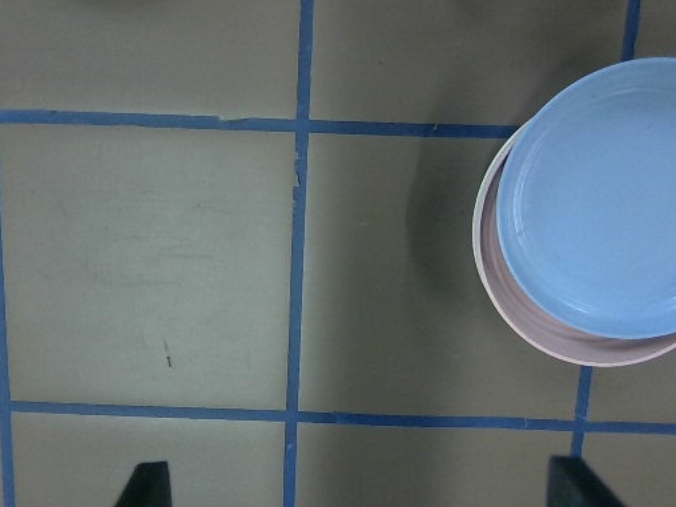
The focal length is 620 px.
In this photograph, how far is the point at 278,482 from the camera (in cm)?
53.5

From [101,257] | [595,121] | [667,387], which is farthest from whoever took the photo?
[667,387]

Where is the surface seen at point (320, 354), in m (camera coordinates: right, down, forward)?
(-0.015, 0.084, 0.514)

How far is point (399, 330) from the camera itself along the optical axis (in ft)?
1.681

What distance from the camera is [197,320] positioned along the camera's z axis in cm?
50.5

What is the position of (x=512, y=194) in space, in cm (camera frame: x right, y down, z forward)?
(13.0, -4.4, 46.5)

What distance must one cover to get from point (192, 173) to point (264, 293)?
112mm

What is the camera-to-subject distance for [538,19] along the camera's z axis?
0.467 m

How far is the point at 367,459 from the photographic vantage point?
53.4 cm

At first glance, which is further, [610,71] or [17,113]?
[17,113]

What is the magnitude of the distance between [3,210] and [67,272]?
0.228 ft

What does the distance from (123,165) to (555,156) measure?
1.086ft

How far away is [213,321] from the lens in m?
0.505

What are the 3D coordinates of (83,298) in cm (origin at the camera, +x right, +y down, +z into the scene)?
(-21.0, 3.7, 49.8)

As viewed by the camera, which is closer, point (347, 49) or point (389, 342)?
point (347, 49)

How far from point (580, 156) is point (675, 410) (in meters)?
0.240

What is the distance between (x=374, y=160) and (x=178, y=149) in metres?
0.154

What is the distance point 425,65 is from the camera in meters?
0.471

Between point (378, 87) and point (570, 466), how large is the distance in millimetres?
374

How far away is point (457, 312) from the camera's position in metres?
0.511

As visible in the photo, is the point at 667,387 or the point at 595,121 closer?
the point at 595,121

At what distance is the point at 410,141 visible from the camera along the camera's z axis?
482mm

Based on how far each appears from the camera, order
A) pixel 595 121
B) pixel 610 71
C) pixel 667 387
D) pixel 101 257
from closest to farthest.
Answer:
1. pixel 610 71
2. pixel 595 121
3. pixel 101 257
4. pixel 667 387
